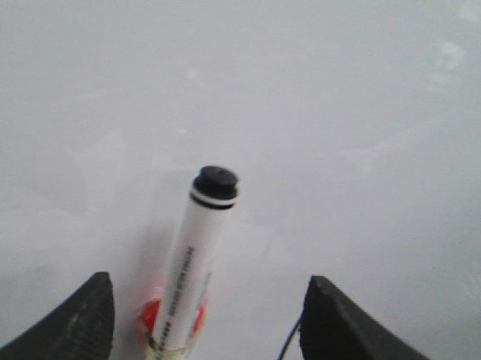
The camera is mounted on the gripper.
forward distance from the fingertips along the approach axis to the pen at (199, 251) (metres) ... 0.016
